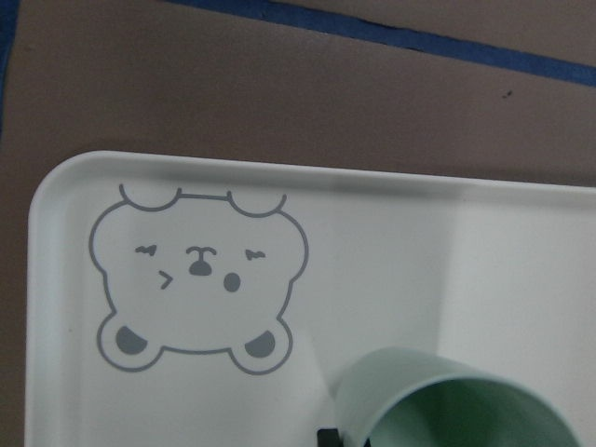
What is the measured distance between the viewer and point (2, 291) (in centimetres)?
19.9

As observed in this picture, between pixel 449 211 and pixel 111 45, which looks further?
pixel 449 211

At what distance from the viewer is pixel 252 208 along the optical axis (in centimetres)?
20.7

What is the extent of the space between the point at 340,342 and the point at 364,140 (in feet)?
0.333

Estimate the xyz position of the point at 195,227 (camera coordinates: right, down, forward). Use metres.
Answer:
(-0.049, 0.003, 0.205)

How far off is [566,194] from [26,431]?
283 mm

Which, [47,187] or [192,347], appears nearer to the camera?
[47,187]

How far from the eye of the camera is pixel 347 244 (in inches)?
8.39

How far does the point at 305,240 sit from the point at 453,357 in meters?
0.098

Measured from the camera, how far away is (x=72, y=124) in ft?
0.647

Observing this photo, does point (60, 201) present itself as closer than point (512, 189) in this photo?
Yes

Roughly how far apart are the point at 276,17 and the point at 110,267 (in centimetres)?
14.1

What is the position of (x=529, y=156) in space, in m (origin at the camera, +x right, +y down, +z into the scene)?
(0.118, -0.033, 0.220)

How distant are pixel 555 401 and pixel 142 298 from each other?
0.222m

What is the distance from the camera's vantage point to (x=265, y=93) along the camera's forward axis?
8.07 inches

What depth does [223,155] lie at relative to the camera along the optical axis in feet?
0.672

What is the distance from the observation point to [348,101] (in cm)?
20.9

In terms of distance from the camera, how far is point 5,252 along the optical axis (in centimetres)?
19.8

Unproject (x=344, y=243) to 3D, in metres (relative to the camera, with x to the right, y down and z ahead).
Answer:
(0.022, 0.011, 0.213)

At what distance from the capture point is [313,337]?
0.215 m

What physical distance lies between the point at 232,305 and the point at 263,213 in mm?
47
